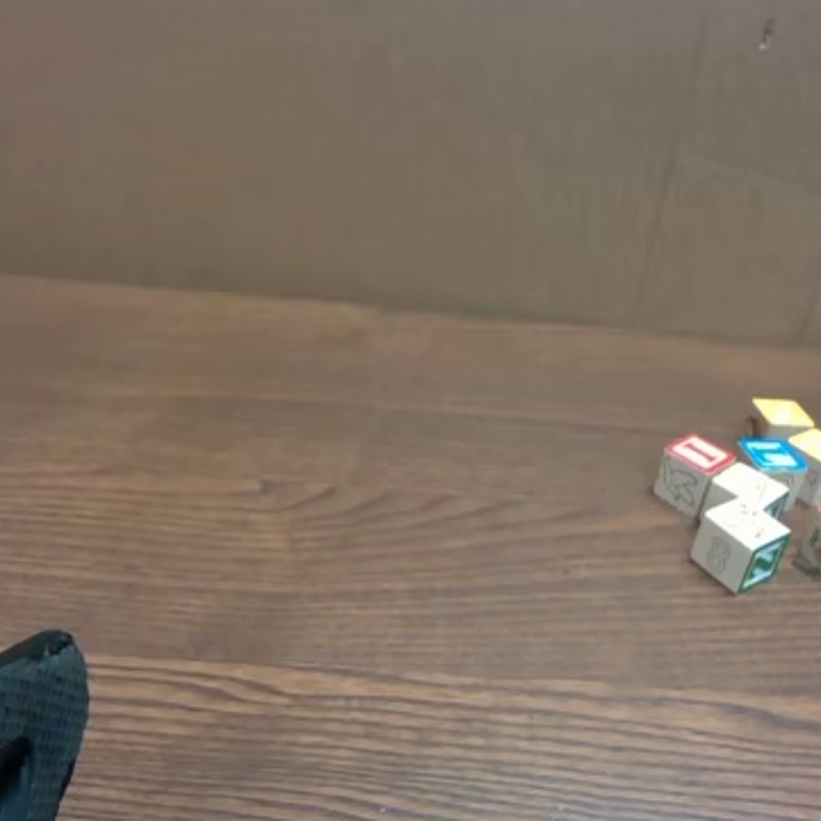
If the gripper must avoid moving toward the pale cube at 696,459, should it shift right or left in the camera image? left
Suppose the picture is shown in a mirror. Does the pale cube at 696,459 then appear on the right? no
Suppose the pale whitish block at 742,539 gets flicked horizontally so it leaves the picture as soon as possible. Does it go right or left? right
